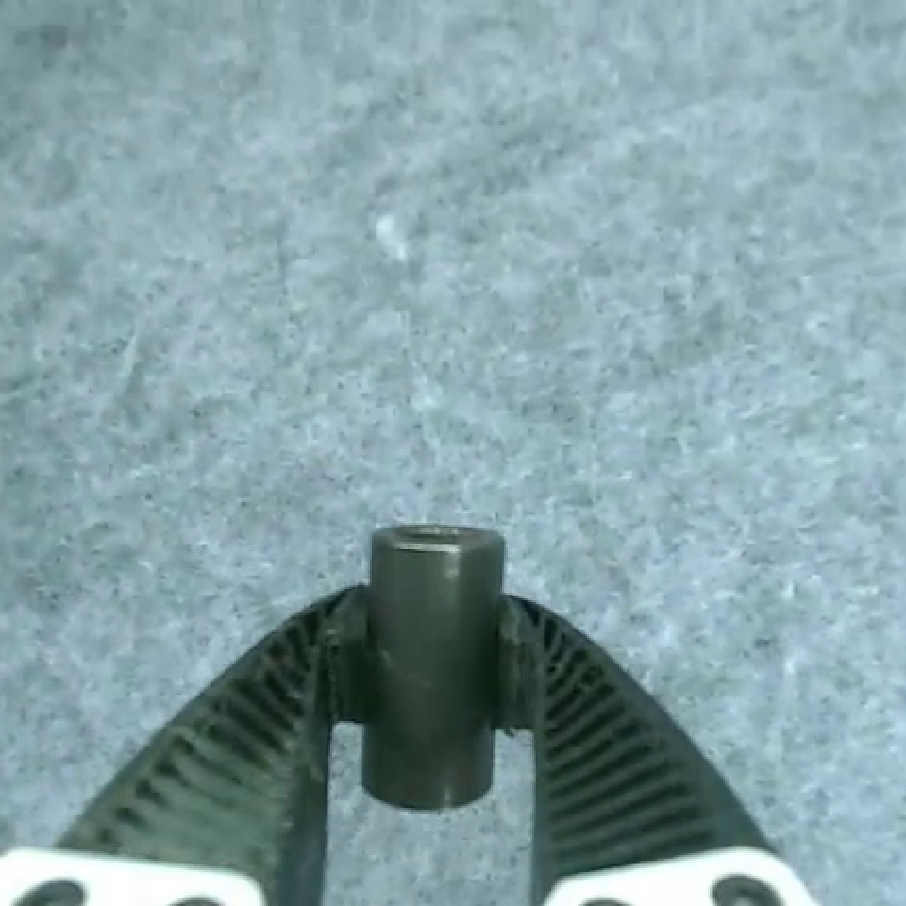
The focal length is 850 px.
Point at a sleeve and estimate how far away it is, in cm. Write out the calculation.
Position in the image: (435, 678)
Edge pixels: (368, 666), (500, 668)
Apparent size = sqrt((500 - 368)^2 + (668 - 666)^2) = 132 px
Real size: about 1.8 cm
Depth = focal length * real size / apparent size = 850 * 1.8 / 132 = 11.6 cm
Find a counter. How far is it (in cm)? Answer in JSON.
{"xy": [708, 282], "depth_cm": 15.5}
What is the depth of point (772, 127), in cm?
15.4
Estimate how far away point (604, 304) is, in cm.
15.6
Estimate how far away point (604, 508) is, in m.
0.155
